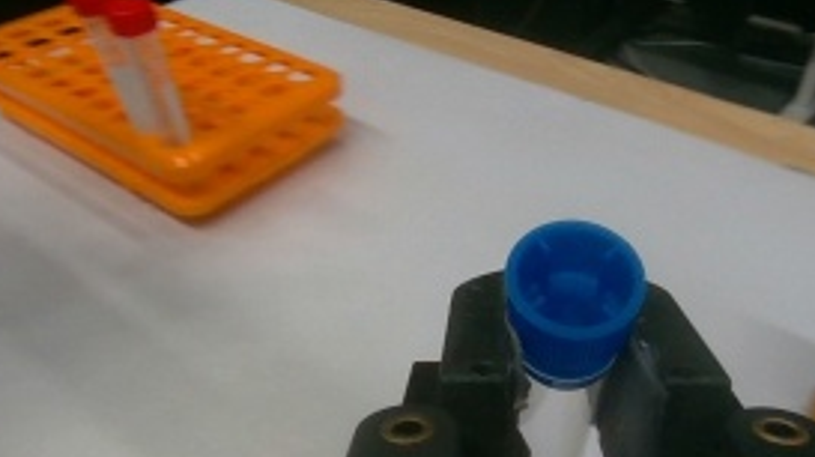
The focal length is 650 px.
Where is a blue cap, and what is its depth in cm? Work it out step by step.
Location: (574, 267)
Edge pixels: (509, 304), (640, 304)
Size in the image = 640 - 509 = 131 px
Physical size ≈ 1.6 cm
Distance from the camera = focal length · physical size / size in the image = 650 · 1.6 / 131 = 7.9 cm
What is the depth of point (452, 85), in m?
0.479
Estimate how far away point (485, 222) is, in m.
0.364
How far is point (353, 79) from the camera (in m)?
0.486
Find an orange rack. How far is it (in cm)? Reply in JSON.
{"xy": [258, 94], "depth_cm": 37.6}
